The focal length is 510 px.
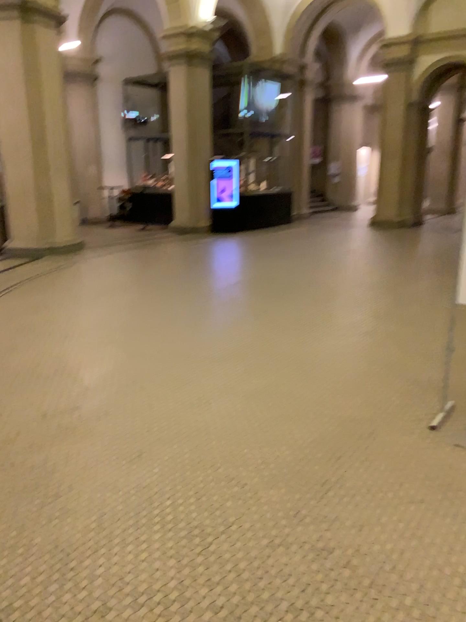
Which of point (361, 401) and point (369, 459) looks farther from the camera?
point (361, 401)

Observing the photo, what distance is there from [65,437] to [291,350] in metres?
2.04

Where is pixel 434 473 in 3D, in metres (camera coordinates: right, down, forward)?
(1.02, 0.86, 2.60)

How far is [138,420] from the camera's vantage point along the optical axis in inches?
124

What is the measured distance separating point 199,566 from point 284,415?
133 cm

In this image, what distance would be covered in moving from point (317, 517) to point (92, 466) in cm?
117

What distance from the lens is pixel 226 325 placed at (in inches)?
196

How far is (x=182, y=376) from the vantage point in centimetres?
380

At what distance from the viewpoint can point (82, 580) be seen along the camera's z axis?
6.37ft

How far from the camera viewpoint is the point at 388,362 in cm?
403

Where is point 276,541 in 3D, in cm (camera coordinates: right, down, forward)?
(18, 98, 213)

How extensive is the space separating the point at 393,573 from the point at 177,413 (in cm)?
163

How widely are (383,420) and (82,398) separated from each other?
6.40 ft

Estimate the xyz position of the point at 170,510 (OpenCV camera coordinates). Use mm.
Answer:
(-280, 929, 2322)

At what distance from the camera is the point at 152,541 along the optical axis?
6.99 feet

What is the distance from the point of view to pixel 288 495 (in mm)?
2426

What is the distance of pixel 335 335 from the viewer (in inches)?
183

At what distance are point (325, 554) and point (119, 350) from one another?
107 inches

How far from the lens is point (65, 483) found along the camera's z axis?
253 cm
